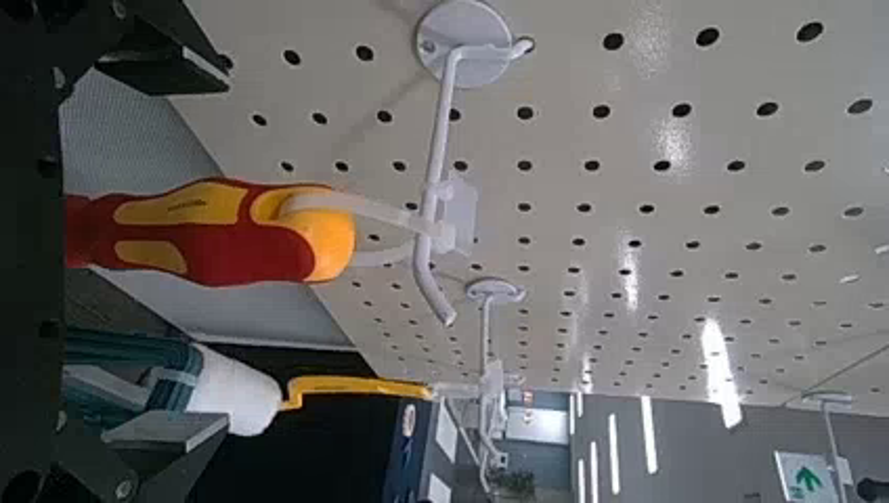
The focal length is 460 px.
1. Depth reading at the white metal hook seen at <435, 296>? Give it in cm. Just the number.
10.9
